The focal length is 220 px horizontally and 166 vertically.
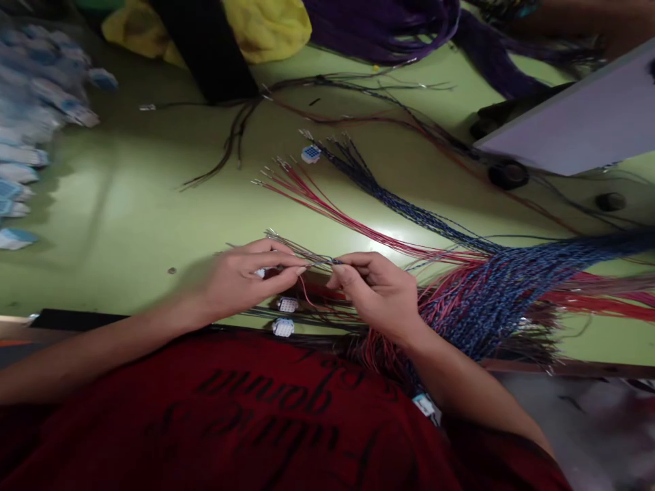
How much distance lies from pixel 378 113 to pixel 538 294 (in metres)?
0.470

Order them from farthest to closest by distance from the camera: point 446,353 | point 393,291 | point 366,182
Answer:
1. point 366,182
2. point 446,353
3. point 393,291

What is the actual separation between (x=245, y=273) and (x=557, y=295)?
20.97 inches

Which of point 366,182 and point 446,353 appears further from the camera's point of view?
point 366,182

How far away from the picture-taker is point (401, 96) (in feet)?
1.400

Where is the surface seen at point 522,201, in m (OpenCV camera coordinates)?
(0.378, -0.113, 0.451)

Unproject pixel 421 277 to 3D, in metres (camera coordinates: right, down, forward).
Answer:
(0.142, 0.065, 0.341)

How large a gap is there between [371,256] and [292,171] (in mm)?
207

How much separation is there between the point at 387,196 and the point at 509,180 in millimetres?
247

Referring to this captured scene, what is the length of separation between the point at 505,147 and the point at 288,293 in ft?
1.633

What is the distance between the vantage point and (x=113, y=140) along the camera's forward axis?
0.252 meters

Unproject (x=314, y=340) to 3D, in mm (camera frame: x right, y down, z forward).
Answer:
(-17, 161, 277)

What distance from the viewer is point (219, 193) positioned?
27.5cm

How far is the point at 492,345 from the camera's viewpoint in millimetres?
339

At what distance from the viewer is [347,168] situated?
12.81 inches

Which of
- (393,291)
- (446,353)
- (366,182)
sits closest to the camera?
(393,291)

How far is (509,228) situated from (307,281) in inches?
18.12

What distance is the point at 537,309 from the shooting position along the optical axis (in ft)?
1.292

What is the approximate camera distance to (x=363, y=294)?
0.202 metres

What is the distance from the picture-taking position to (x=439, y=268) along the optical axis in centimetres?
35.4

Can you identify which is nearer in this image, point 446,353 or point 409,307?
point 409,307

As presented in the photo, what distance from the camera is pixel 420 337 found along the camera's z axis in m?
0.213
